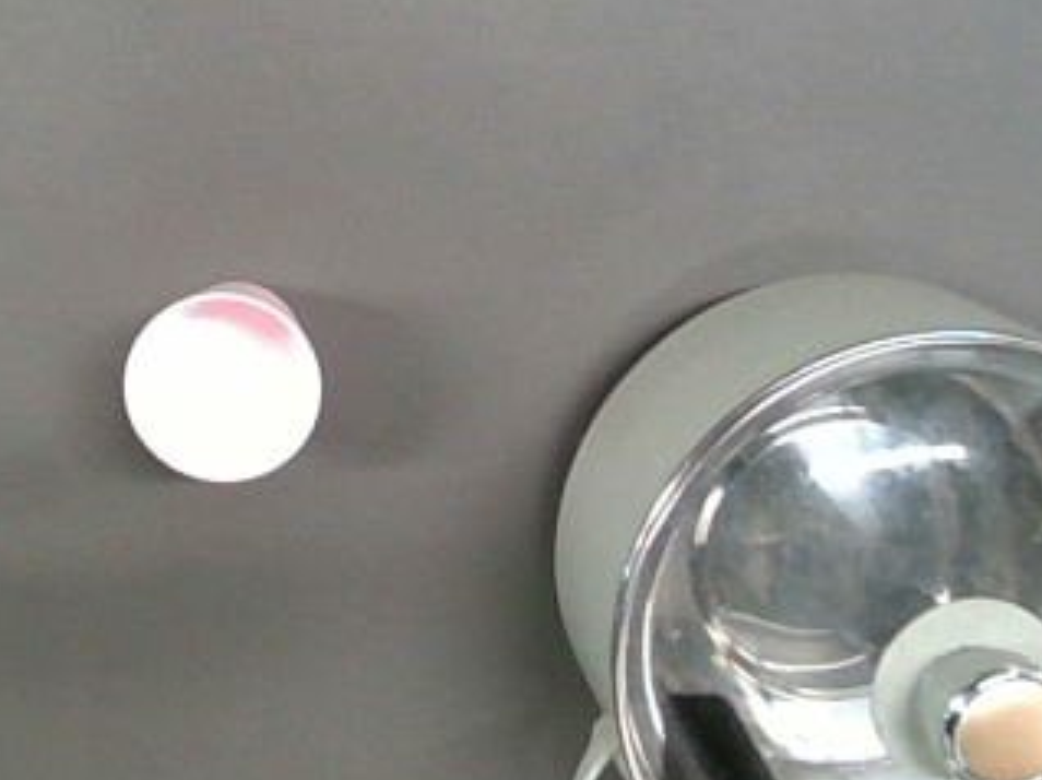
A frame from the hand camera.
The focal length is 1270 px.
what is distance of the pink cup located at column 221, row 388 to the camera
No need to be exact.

Maybe 495 mm.

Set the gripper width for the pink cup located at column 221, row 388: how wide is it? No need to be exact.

Roughly 75 mm.

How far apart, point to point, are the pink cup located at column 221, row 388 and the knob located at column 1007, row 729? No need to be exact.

Straight line: 297 mm.

